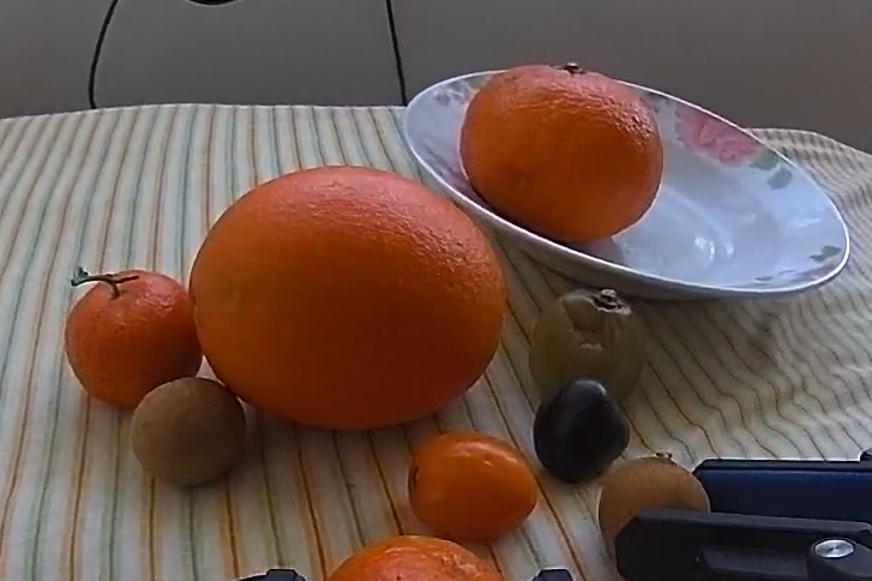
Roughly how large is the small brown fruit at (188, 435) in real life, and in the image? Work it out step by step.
True size ≈ 2.4 cm
Edge pixels: (188, 378), (188, 485)
Apparent size = 485 - 378 = 107 px
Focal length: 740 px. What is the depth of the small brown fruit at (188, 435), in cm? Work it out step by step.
Distance from the camera = focal length · true size / apparent size = 740 · 2.4 / 107 = 16.6 cm
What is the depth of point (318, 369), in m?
0.158
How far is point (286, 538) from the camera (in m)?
0.160
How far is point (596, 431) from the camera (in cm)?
17.8
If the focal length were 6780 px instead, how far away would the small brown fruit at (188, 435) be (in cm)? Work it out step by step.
Distance from the camera = focal length · true size / apparent size = 6780 · 2.4 / 107 = 152.1 cm
